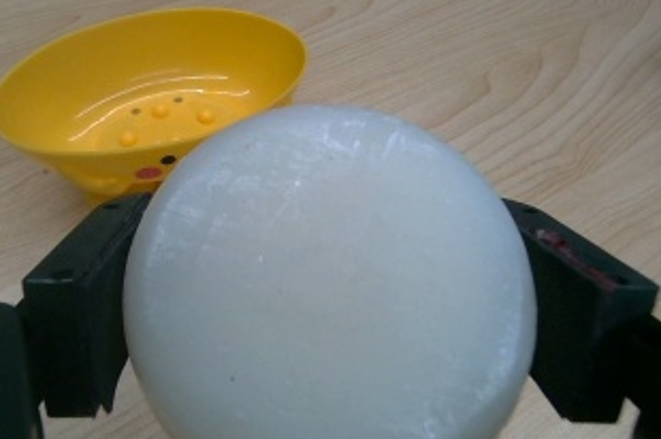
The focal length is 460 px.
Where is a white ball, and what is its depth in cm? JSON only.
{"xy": [331, 303], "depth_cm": 6.7}
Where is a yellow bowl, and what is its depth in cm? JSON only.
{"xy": [120, 94], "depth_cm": 20.9}
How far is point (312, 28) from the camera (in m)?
0.296
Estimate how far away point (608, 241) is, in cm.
22.7
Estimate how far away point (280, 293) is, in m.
0.068
